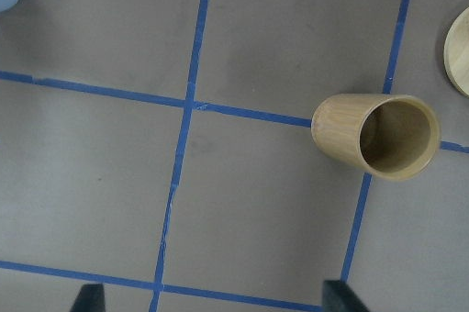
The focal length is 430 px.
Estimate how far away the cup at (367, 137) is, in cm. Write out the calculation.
Physical span ≈ 14.4 cm
Opposite edges: (313, 137), (440, 137)
Span in the image = 440 − 313 = 127 px
Depth = focal length × physical span ÷ span in the image = 430 × 14.4 ÷ 127 = 48.8 cm
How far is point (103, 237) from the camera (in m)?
0.54
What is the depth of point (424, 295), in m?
0.56
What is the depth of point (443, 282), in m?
0.56
